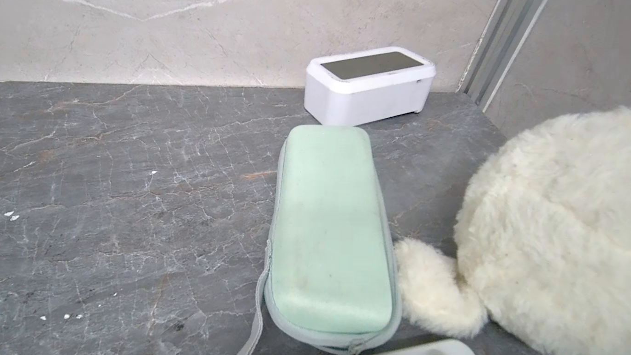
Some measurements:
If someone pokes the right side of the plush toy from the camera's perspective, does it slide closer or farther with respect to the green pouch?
Closer.
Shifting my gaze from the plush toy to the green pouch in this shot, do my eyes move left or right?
Left.
